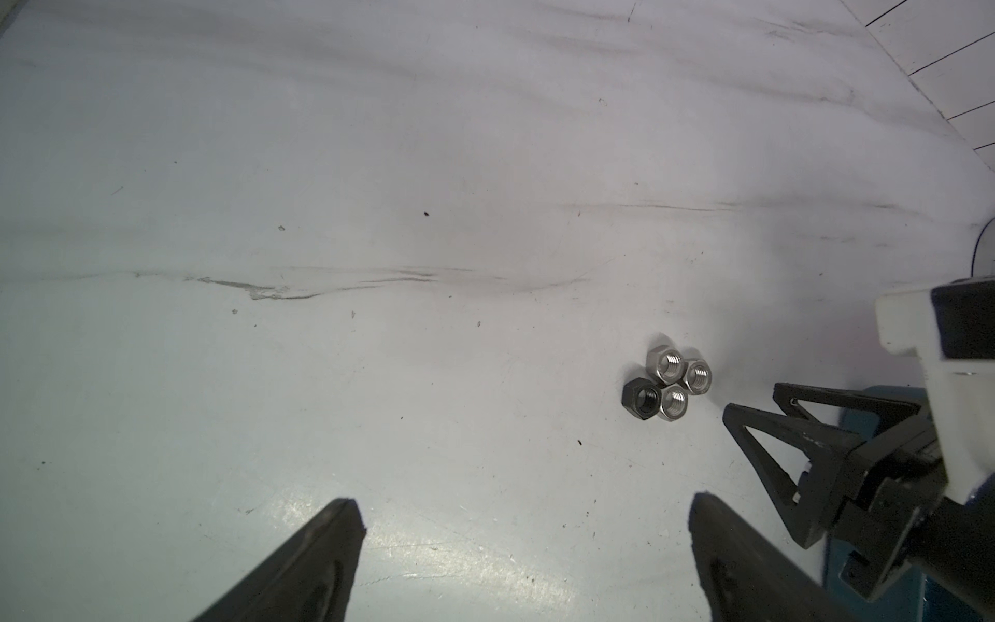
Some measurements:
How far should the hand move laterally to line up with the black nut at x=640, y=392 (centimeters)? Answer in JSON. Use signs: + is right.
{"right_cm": 9}
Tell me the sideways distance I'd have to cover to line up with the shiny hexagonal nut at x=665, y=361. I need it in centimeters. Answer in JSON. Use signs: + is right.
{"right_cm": 11}
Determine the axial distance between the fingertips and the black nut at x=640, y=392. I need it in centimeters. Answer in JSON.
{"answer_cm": 14}
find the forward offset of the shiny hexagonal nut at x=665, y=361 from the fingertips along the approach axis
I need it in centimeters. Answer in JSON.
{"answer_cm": 15}
